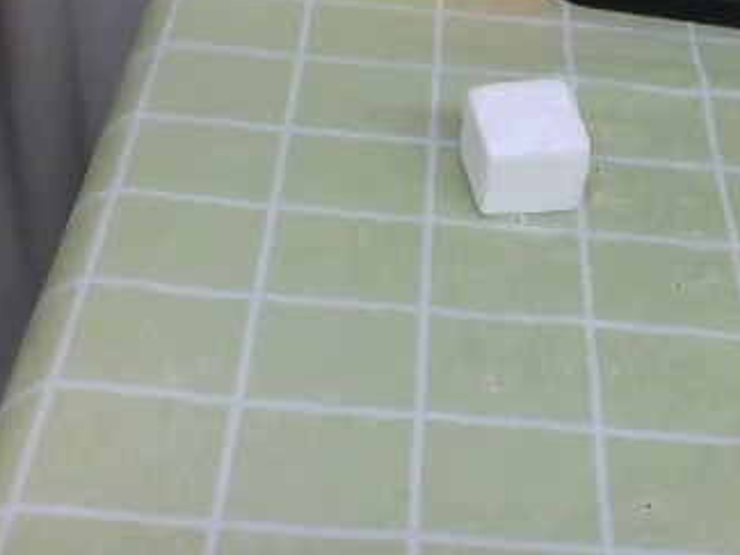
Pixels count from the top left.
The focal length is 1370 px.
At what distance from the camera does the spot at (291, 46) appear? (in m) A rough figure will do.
0.51m.

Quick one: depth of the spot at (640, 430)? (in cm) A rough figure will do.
38cm.

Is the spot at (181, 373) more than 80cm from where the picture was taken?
No.

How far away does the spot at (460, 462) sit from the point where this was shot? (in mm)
371mm.

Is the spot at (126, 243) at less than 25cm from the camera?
No.

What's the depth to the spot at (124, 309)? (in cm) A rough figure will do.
41cm.

